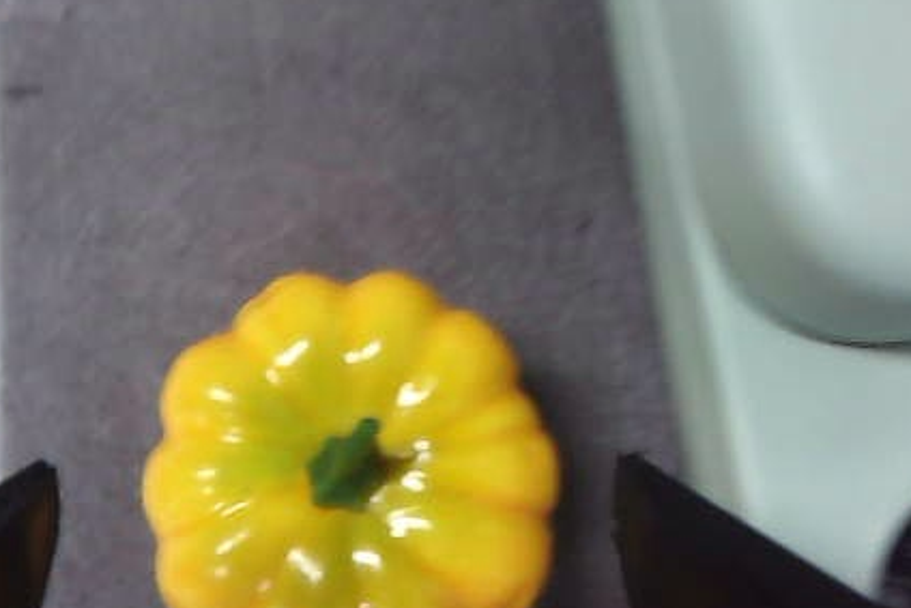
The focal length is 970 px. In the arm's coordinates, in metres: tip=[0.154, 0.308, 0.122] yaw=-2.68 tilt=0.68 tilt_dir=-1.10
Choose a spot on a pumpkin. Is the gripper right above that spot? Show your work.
Pumpkin: at (353, 482)
Where the gripper would land: (339, 510)
Gap right in the picture ~ 0.002 m
Gap up in the picture ~ 0.004 m
Picture right, in the arm's axes = (cos(yaw), sin(yaw)) = (cos(-2.68), sin(-2.68)) = (-0.895, -0.445)
Picture up, in the arm's axes = (-sin(yaw), cos(yaw)) = (0.445, -0.895)
Move = gap right * picture right + gap up * picture up = 0.002 * (-0.895, -0.445) + 0.004 * (0.445, -0.895) = (0.000, -0.004) m
Target = tip + move = (0.154, 0.308) + (0.000, -0.004) = (0.154, 0.304) m
Distance to move = sqrt(0.000**2 + (-0.004)**2) = 0.004 m
Lined up (within 0.02 m)? 0.004 < 0.02, so yes
